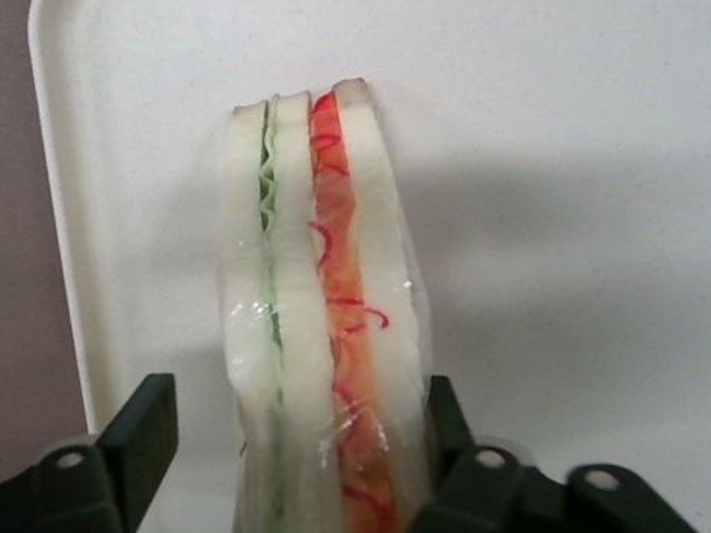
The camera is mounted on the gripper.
L/R of the tray near 583,65 w.r.t. gripper	right
gripper lateral delta to the sandwich near 317,320 (millimeters; use signs: + is right)	+5
remaining gripper advance to the tray near 583,65 (millimeters)	55
